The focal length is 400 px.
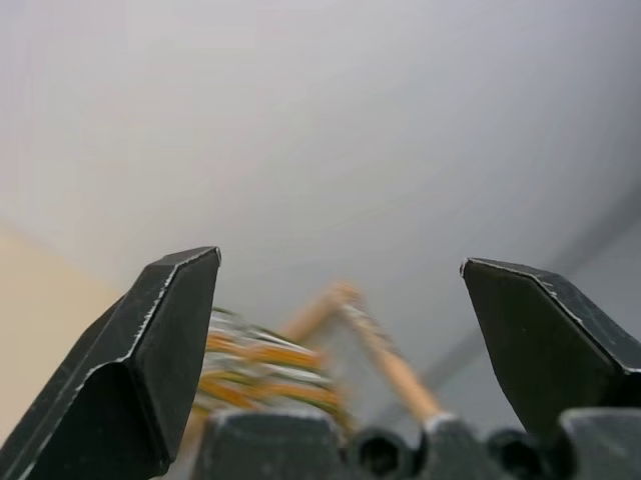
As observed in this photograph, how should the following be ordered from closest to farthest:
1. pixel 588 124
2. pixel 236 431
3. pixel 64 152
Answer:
1. pixel 236 431
2. pixel 64 152
3. pixel 588 124

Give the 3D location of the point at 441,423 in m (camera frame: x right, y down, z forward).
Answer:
(0.018, 0.027, 0.057)

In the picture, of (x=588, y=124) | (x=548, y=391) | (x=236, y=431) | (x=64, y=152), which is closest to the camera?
(x=236, y=431)

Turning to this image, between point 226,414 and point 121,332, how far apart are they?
0.02 meters

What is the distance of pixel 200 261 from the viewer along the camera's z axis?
0.09 meters

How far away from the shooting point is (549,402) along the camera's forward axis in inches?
2.80

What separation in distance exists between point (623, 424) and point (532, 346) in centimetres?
2.7

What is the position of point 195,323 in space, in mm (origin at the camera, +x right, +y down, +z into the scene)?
(-25, 18, 84)

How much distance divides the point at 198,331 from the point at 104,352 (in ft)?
0.10

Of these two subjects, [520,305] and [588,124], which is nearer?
[520,305]

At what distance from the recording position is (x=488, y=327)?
0.09m

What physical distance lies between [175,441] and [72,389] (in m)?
0.02

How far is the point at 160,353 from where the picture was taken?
0.07 metres

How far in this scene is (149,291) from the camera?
0.07 m

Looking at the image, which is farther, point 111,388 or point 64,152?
point 64,152

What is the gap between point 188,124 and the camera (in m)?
0.58

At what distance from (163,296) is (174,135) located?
1.845 feet

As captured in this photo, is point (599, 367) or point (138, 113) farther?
point (138, 113)

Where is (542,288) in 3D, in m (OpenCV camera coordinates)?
(0.043, 0.009, 0.074)

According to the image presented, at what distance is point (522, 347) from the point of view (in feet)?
0.26

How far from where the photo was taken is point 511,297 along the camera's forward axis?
0.08 m

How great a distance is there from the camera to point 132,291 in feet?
0.23

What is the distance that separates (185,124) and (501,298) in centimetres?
56.9
